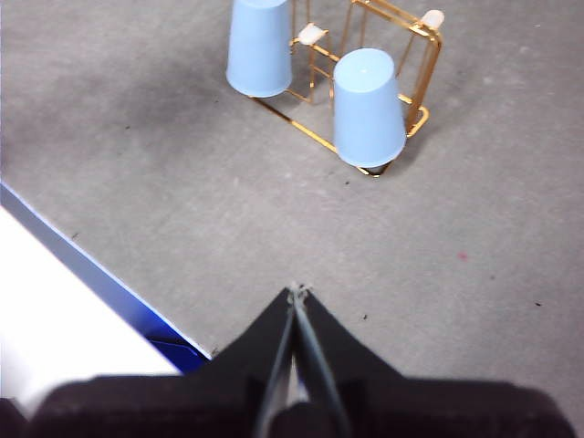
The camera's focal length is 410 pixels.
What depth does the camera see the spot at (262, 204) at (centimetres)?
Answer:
Roughly 49.5 centimetres.
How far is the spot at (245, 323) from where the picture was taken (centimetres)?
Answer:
Close to 43.9 centimetres.
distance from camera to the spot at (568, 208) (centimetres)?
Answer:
The spot at (568, 208) sits about 48.7 centimetres away.
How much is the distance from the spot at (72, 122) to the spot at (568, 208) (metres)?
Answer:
Around 0.628 metres.
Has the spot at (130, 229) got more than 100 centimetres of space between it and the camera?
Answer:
no
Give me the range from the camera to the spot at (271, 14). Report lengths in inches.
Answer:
It's roughly 15.9 inches from the lens.
